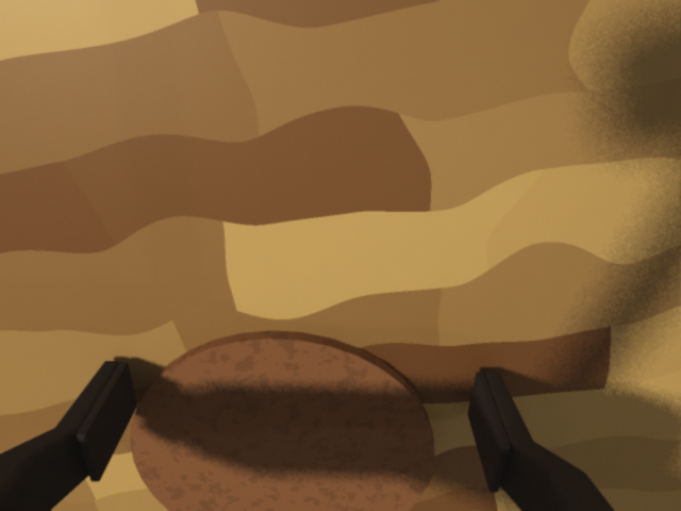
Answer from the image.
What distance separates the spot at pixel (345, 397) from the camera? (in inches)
6.1 inches.

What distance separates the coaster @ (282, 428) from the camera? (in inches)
6.4 inches.

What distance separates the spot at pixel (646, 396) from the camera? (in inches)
6.3 inches.

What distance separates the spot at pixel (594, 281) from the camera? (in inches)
5.5 inches.

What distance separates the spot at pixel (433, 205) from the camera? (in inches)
5.1 inches.

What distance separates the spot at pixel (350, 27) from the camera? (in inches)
4.3 inches.

